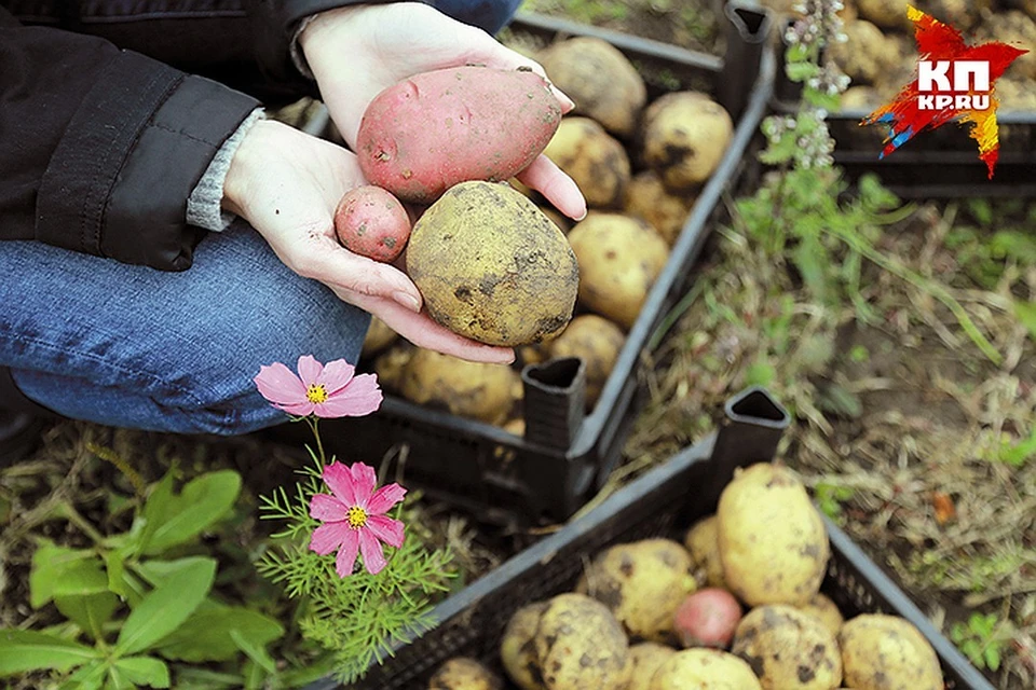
Planning a pinch grasp: is the small red potato @ (455, 128) narrower than the 2 in finger gap?
Answer: Nope
The small red potato @ (455, 128): how long?
Answer: Around 4.7 in
Give me the width of the large yellow potato @ (493, 266), please.
Answer: Around 3.3 in
What's the distance between the small red potato @ (455, 128) and the large yellow potato @ (493, 266)?
Answer: Around 3.7 in
Estimate how far from the lens the large yellow potato @ (493, 266) is.
Answer: Around 33.2 in
